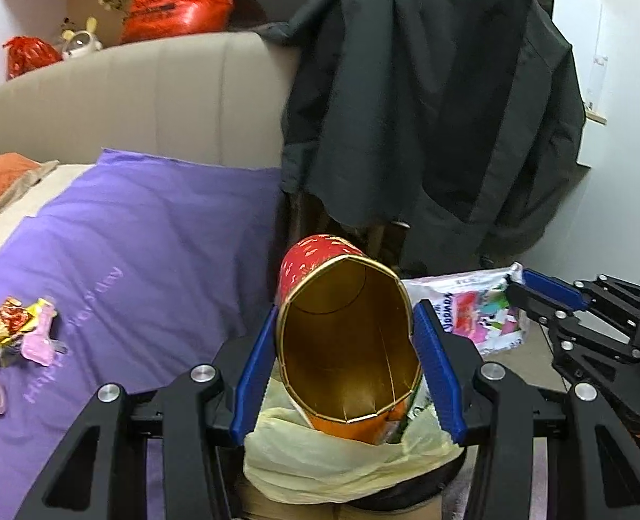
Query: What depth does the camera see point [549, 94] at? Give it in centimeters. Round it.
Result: Estimated at 39 cm.
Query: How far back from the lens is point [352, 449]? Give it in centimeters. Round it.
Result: 24 cm.
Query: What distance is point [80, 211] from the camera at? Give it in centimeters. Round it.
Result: 58 cm, roughly.
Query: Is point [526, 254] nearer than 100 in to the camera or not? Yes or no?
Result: Yes.
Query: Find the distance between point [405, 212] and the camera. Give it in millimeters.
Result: About 682 mm.
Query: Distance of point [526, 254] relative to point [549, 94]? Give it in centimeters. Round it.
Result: Best guess: 95 cm.
